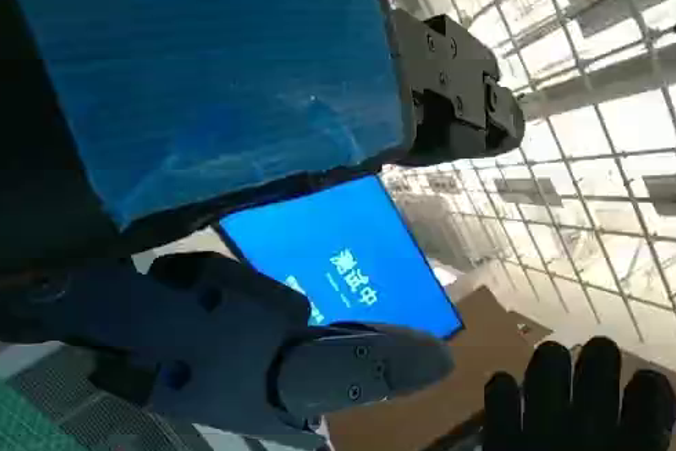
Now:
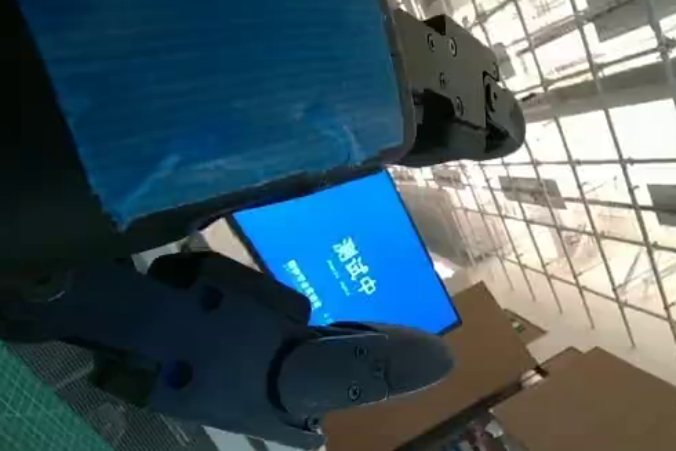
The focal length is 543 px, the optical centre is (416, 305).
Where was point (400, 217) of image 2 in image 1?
[396, 225]
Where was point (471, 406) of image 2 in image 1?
[481, 410]
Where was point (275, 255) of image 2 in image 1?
[272, 271]
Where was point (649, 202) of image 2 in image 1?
[645, 193]
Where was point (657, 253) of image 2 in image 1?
[657, 244]
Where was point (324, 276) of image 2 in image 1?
[324, 290]
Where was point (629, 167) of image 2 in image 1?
[623, 160]
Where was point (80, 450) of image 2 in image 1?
out of view
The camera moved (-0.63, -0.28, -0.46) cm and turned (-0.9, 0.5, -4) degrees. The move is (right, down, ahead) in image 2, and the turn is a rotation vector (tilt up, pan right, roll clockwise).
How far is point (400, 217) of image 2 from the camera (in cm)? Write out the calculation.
Match in image 1: (396, 225)
Lens distortion: small
Without the rotation = (396, 225) rotated by (0.9, -0.5, 4) degrees = (397, 215)
Disparity in x = 397 - 400 = -3 px, too small to triangulate
Depth by eye ≈ 126.6 cm
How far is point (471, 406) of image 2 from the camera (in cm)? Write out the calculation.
Match in image 1: (481, 410)
Lens distortion: small
Without the rotation = (481, 410) rotated by (0.9, -0.5, 4) degrees = (469, 405)
Disparity in x = 469 - 471 = -2 px, too small to triangulate
Depth by eye ≈ 362.2 cm
